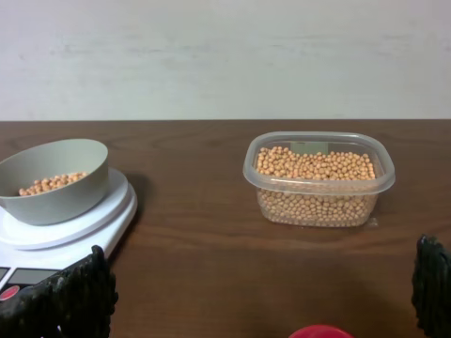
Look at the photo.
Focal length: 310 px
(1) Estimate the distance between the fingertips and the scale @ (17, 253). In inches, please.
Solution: roughly 12.5 inches
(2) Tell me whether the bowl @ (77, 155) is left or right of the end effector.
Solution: Left!
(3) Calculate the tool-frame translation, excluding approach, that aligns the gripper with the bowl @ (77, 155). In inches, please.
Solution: Shift 8.7 inches to the left and 2.7 inches down.
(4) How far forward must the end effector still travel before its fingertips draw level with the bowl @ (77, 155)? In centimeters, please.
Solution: 27.1 centimeters more.
